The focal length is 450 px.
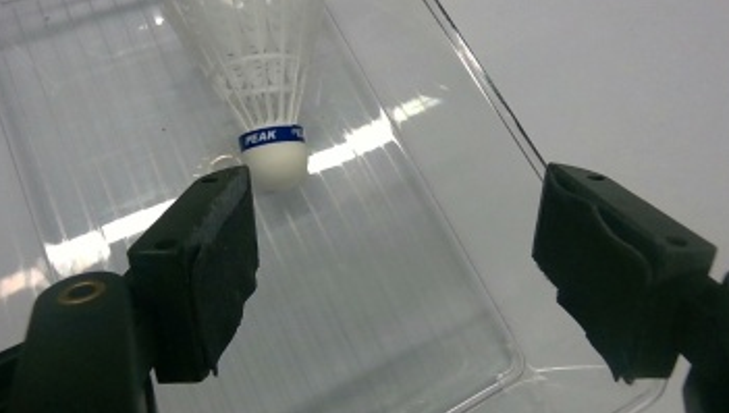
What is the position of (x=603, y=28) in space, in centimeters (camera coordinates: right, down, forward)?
(13.1, -9.8, 24.6)

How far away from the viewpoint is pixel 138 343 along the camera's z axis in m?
0.063

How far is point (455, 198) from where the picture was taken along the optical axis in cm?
20.2

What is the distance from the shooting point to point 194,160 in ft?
0.639

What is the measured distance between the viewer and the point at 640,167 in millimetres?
219

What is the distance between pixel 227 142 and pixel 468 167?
0.358 ft

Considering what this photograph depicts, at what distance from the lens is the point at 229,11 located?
6.34 inches

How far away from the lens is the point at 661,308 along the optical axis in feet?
0.243

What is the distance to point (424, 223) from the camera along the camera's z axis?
0.196 metres

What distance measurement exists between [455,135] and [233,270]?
0.148m

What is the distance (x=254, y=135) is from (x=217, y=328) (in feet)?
0.330

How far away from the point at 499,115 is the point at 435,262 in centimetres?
8.2

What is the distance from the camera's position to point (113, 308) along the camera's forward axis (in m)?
0.068

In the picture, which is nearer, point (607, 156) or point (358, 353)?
point (358, 353)

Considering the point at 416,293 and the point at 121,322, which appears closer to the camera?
the point at 121,322

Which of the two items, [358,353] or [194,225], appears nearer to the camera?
[194,225]

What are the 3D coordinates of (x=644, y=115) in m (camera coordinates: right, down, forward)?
(0.144, -0.047, 0.230)

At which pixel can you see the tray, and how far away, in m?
[113,98], 0.201 m
